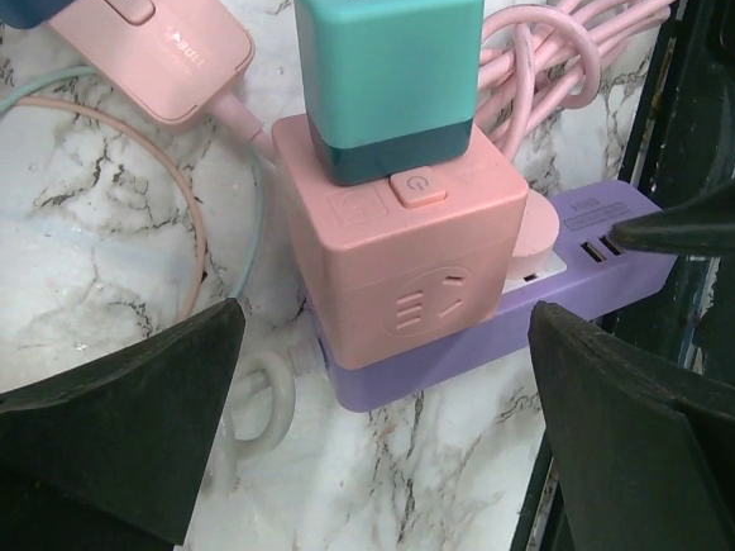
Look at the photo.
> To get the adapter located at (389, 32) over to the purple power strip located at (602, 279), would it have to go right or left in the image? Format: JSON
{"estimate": "right"}
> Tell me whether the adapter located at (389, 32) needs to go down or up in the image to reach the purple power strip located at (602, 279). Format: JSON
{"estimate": "down"}
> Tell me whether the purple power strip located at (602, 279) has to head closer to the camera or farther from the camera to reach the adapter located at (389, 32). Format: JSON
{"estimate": "closer"}
